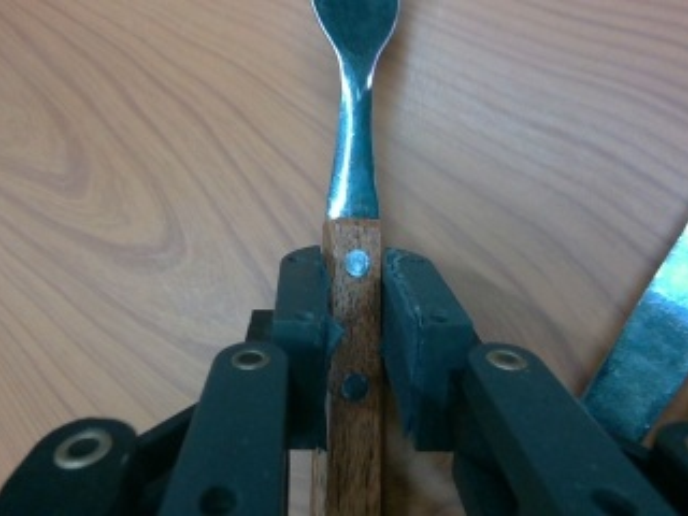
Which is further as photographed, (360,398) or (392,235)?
(392,235)

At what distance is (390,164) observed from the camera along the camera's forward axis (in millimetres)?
124

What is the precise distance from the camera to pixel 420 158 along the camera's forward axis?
0.401ft

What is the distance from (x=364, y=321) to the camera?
0.296 feet

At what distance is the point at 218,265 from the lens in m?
0.13

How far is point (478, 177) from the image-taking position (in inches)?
4.62

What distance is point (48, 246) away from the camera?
149mm

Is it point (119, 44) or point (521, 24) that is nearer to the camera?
point (521, 24)

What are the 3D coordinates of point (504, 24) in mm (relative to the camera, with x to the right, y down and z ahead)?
(41, -61, 124)

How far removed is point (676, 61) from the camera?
0.365ft

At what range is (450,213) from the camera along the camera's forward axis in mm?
117

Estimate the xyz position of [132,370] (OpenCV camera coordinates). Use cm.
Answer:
(-6.2, 3.3, 13.2)

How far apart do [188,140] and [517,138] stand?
9.4cm

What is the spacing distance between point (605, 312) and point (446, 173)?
0.05m

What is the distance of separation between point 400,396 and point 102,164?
126 mm

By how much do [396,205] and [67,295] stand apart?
107 mm

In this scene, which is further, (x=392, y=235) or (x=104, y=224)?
(x=104, y=224)

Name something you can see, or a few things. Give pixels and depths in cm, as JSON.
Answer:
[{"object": "metal fork", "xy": [353, 162], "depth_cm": 9.7}]
